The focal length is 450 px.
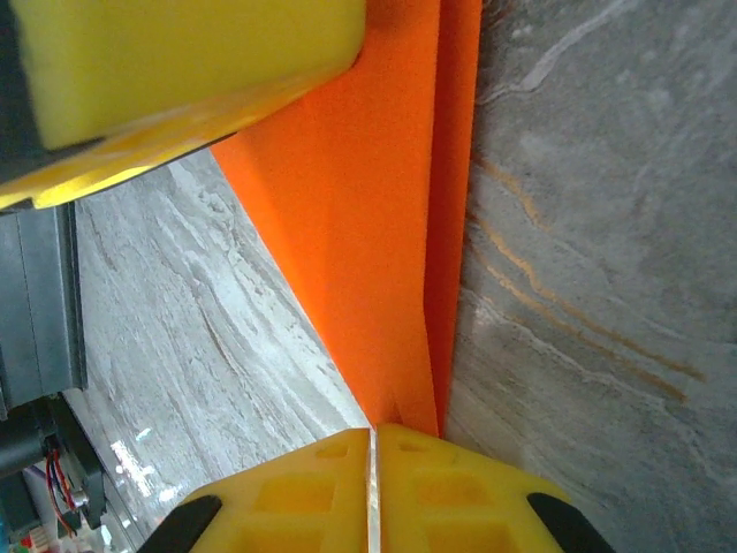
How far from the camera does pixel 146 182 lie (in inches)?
6.01

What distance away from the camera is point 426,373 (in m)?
0.08

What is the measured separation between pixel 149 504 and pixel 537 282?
10.07 inches

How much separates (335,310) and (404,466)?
0.03 m

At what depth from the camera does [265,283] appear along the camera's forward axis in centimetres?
11.6

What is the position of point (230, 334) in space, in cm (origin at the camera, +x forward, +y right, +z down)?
(13.4, -4.2, 1.7)

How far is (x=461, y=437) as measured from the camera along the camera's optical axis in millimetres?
82

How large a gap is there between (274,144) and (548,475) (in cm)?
7.9

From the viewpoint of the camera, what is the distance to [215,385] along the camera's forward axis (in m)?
0.15

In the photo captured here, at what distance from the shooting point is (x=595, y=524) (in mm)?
68

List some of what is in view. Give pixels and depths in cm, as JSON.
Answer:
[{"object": "orange paper", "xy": [369, 230], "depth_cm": 8.1}]

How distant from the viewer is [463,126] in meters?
0.07

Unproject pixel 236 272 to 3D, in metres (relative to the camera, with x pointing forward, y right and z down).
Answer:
(0.124, -0.037, -0.001)

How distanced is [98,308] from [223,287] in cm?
13.4

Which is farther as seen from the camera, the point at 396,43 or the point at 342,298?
the point at 342,298

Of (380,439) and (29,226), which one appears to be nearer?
(380,439)

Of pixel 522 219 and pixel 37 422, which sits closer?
pixel 522 219

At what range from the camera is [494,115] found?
65 millimetres
